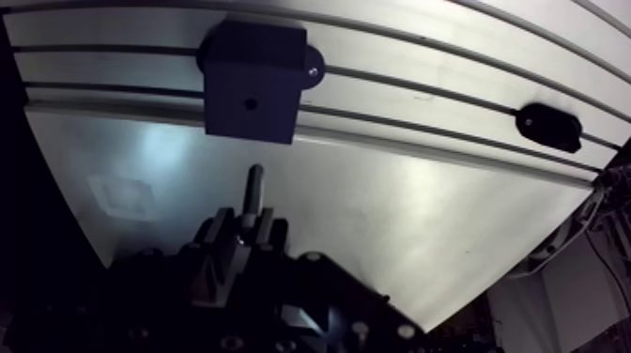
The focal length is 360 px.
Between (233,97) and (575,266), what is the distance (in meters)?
2.755

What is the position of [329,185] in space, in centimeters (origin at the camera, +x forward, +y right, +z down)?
(43.3, 2.1, -0.1)

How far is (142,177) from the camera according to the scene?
1.393 feet

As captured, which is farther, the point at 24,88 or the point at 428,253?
the point at 428,253

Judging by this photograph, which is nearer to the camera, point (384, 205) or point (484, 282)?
point (384, 205)

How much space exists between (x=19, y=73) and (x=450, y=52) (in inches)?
18.68

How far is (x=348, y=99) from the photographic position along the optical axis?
1.143 ft

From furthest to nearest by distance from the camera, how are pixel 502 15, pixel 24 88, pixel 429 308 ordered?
pixel 429 308 → pixel 24 88 → pixel 502 15

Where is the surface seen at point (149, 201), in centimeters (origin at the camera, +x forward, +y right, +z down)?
(46.1, -22.3, 2.1)

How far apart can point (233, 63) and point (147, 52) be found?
12.5 centimetres

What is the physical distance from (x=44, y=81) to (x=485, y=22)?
0.464 metres

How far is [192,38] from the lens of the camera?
0.293 m

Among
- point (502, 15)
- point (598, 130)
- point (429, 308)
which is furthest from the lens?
point (429, 308)

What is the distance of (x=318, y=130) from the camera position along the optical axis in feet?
1.238

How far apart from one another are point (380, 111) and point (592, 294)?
7.954ft

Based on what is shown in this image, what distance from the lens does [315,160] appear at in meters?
0.399

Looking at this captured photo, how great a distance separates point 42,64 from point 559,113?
58.5 centimetres

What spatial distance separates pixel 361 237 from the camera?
1.711ft

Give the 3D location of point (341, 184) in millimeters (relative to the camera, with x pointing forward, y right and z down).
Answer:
(430, 35, -2)

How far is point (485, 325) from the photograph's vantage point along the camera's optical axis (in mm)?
1900

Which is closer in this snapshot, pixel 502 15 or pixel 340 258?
pixel 502 15

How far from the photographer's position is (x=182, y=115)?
0.358 metres

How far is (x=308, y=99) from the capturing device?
34.9 cm
